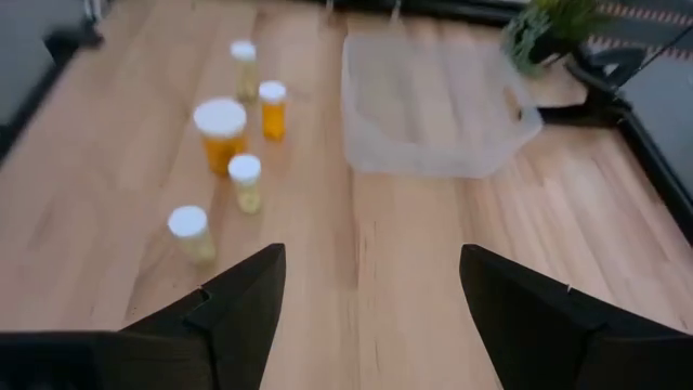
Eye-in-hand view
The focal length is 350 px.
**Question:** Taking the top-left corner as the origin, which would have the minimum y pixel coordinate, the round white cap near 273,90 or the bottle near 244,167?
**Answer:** The round white cap

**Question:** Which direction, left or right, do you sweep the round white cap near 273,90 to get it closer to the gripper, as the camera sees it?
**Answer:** Right

